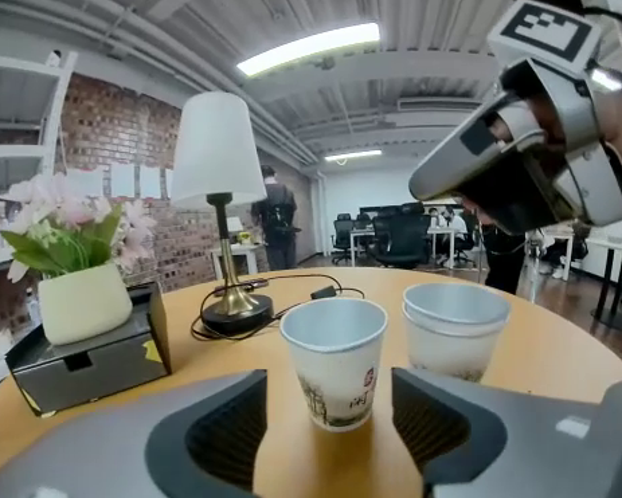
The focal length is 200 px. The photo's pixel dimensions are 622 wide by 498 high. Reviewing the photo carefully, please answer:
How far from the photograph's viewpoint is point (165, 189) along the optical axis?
1743 mm

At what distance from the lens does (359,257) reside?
4778 mm

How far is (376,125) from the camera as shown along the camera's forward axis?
3.282 m

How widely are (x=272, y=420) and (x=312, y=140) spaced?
4.387m

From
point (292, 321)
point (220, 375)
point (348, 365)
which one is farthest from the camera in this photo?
point (220, 375)

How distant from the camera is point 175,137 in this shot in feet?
5.942

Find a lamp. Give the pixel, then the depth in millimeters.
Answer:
[222, 185], 263 millimeters

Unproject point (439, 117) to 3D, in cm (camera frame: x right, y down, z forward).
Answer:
(198.7, -217.6, 260.9)

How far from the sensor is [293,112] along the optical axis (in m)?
3.198

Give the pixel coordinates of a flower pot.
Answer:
[83,332]

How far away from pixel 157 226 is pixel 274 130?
2.363 metres

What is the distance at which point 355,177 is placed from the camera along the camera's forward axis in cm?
506.6

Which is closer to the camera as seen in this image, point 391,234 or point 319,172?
point 391,234

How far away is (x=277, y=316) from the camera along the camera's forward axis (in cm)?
32.1

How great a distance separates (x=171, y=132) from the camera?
1.754m

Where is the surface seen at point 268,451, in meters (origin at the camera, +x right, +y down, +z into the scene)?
(-0.035, 0.143, 0.102)

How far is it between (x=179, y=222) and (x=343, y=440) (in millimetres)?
2275

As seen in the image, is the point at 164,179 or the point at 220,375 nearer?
the point at 220,375

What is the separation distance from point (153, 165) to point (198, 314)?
1962 millimetres
